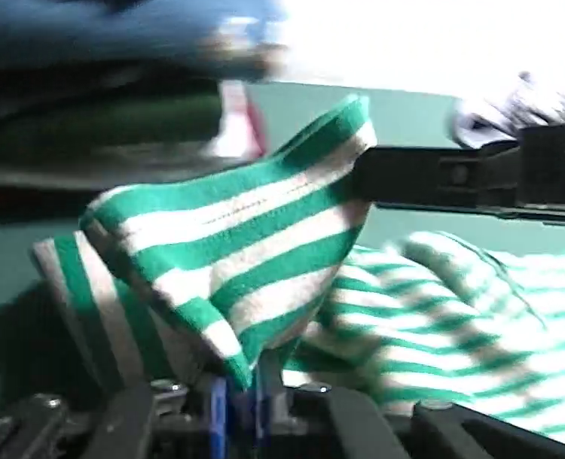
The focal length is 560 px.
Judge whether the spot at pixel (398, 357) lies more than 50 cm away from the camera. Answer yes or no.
No
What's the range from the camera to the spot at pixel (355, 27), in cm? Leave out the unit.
51.1
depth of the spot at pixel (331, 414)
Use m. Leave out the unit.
0.093
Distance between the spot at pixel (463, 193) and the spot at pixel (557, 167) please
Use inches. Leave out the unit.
1.1
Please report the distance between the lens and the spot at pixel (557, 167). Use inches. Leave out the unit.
4.3
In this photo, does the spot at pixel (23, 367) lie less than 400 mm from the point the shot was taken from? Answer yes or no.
Yes
